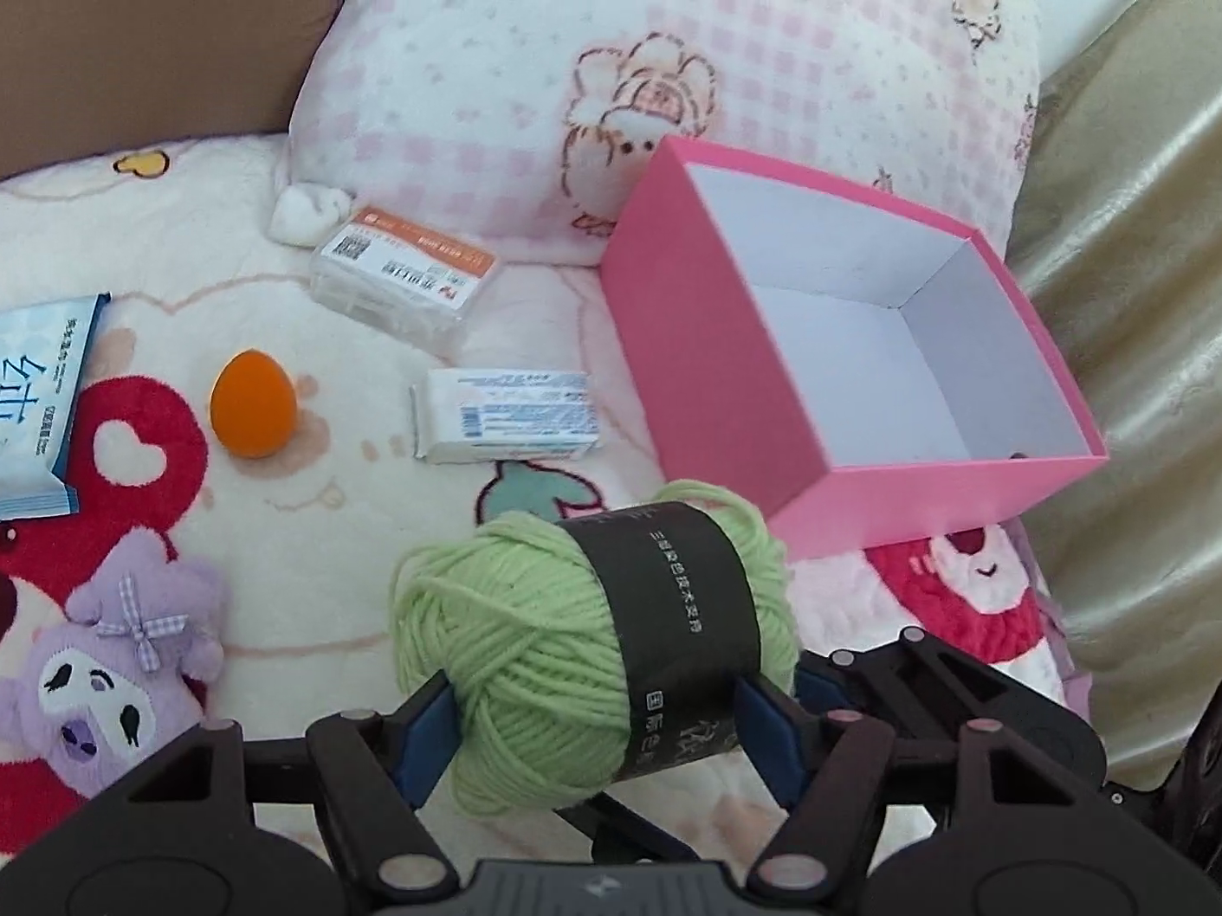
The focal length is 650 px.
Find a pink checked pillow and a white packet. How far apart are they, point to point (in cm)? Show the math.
Pink checked pillow: pixel (550, 113), depth ~ 29.6 cm
White packet: pixel (507, 416), depth ~ 28.9 cm
Offset in the image plane ~ 17.5 cm
Depth offset = 29.6 - 28.9 = 0.7 cm
Distance = sqrt(offset in the image plane**2 + depth offset**2) = sqrt(17.5**2 + 0.7**2) = 17.5 cm
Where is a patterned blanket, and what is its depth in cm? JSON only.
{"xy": [289, 563], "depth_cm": 24.5}
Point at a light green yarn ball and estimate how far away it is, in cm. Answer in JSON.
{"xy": [524, 659], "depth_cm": 12.9}
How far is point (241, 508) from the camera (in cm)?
24.5
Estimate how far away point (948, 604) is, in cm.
36.6
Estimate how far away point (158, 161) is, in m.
0.28
